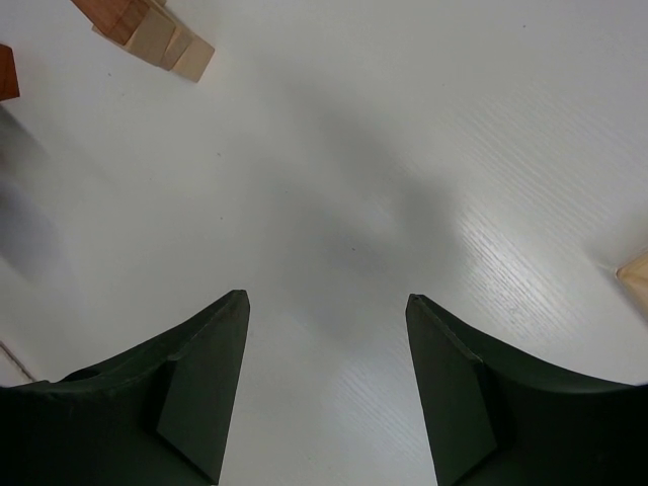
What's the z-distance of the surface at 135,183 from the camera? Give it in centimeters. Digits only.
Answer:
32.9
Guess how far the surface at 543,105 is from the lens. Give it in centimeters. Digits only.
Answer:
25.9
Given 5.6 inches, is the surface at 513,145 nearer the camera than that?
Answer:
no
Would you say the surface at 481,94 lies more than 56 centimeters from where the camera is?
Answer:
no
